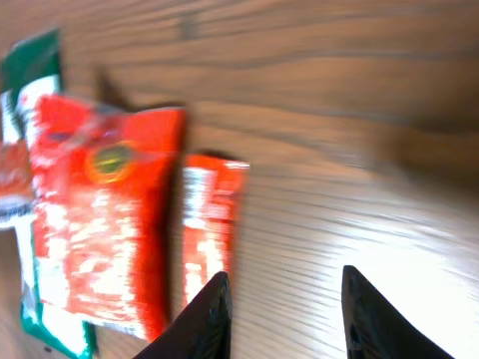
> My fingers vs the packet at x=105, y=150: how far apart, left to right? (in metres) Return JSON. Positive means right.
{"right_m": -0.102}
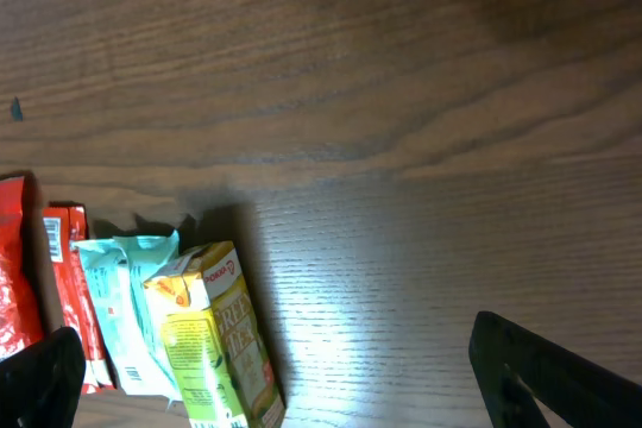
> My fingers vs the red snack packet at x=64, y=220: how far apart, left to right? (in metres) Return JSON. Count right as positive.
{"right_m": -0.149}
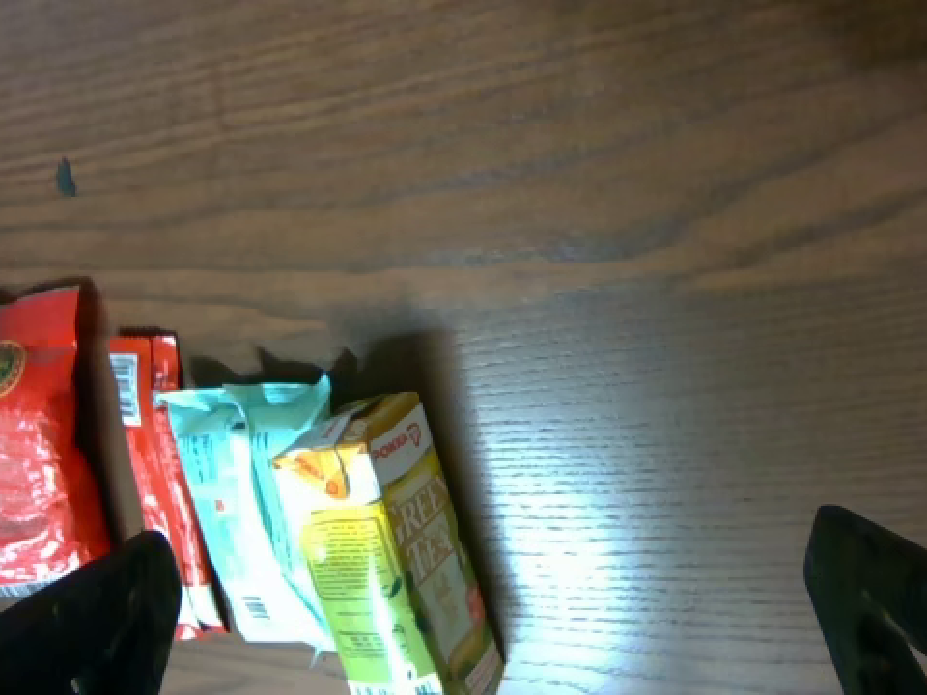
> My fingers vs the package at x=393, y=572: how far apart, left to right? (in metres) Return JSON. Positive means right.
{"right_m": -0.028}
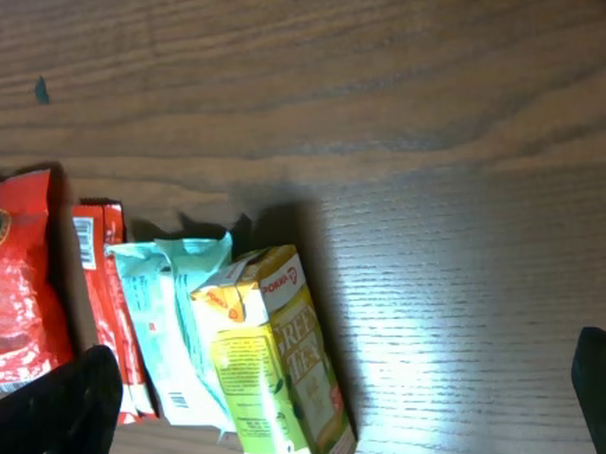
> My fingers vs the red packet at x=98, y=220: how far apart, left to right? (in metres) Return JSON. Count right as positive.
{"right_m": -0.149}
